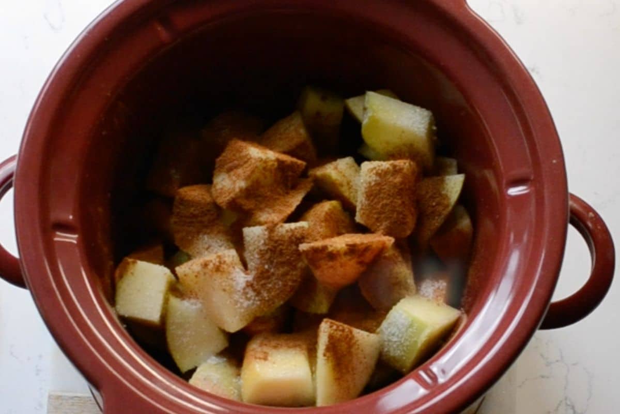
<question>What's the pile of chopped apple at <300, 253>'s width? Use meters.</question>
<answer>0.15 m</answer>
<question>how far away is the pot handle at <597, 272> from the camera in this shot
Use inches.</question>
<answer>19 in</answer>
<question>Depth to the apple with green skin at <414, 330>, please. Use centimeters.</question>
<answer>47 cm</answer>
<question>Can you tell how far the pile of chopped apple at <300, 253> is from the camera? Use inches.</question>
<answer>19 in</answer>
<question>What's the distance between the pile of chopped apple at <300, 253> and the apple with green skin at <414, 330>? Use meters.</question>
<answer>0.06 m</answer>
